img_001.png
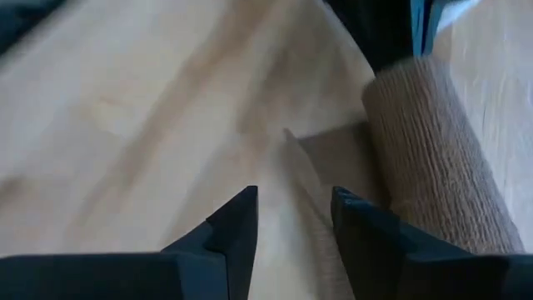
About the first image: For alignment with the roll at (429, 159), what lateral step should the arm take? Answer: Right: 61 mm
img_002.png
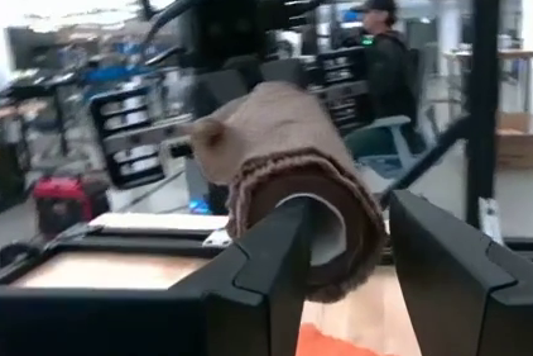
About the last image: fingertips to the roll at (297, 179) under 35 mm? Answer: Yes
